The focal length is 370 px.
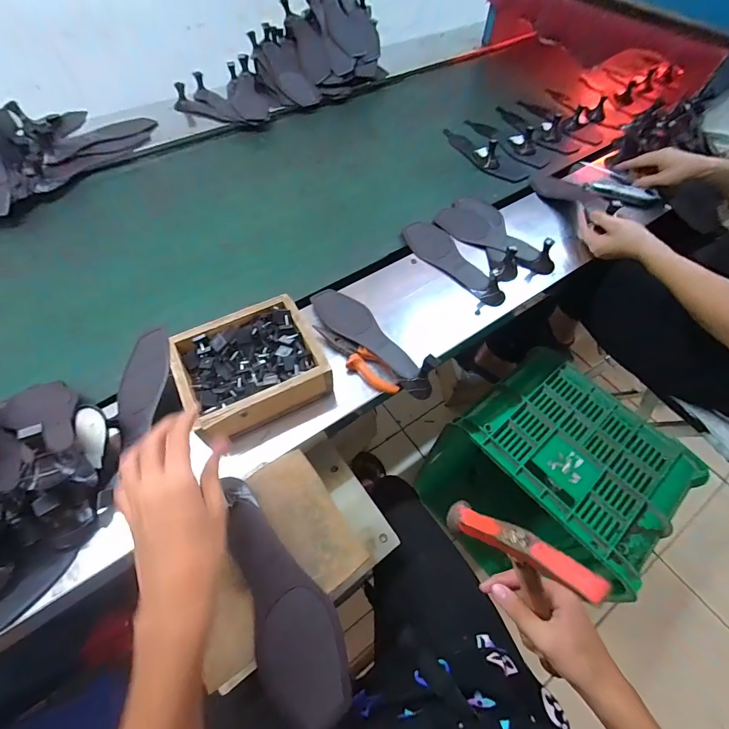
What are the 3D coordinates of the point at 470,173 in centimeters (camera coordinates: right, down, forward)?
(23.2, -42.0, 82.1)

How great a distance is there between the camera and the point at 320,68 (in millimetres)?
962

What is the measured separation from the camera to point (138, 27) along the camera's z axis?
1.319 metres

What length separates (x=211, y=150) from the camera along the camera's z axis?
838 millimetres

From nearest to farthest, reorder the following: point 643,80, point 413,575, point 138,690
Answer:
point 138,690
point 413,575
point 643,80

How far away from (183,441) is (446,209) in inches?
26.16

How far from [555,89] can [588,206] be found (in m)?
0.625

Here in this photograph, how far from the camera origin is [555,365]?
0.829 m

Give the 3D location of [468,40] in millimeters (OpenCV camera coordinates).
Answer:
(334, -1041, 1197)

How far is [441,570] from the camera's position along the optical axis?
59.1 cm

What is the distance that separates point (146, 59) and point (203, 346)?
5.012 ft

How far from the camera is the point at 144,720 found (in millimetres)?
255

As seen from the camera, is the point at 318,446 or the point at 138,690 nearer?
the point at 138,690

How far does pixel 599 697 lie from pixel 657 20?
1.294 m

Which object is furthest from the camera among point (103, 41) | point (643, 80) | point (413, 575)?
point (103, 41)

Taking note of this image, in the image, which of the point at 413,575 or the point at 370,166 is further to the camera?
the point at 370,166

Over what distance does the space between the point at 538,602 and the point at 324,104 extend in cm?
110.9

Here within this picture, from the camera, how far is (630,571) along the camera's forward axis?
1.994 feet

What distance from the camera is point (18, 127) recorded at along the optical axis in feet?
2.505

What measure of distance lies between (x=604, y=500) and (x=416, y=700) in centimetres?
48.1

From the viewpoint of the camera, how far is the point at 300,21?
3.184 feet

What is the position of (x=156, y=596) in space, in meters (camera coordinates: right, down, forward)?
(-0.152, 0.169, 0.272)
